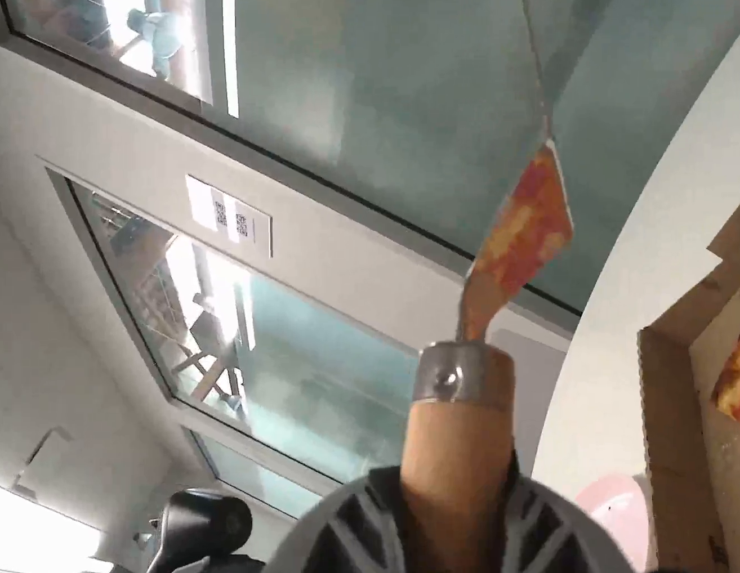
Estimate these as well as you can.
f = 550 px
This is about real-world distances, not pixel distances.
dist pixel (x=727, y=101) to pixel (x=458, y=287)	3.1 ft
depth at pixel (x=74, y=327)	11.5 ft
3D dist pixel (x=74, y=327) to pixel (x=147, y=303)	2.3 ft
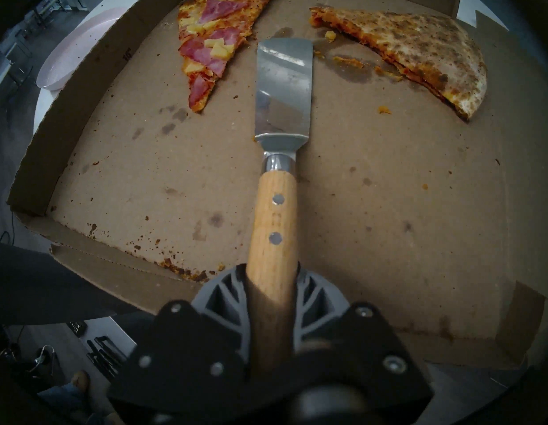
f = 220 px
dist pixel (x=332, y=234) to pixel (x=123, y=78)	0.9 ft
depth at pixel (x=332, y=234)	0.5 ft
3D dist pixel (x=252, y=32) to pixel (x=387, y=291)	0.9 ft
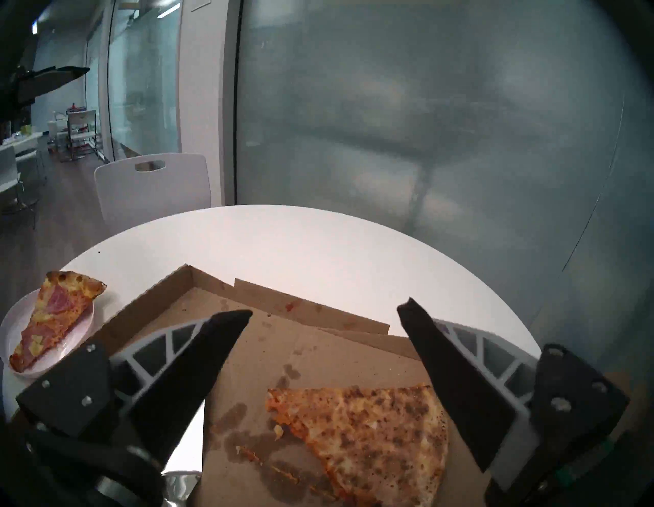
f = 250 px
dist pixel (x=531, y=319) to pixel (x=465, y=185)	1.4 ft
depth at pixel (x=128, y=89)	7.0 ft
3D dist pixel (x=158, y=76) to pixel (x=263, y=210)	6.1 ft
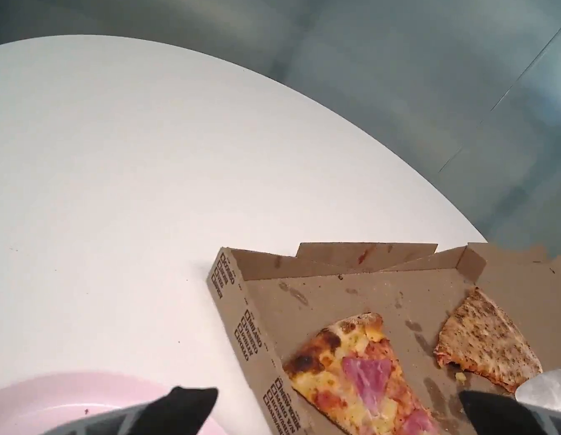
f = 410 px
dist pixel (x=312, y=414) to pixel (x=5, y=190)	1.0 ft
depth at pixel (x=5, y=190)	1.1 ft
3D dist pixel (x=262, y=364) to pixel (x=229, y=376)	0.1 ft
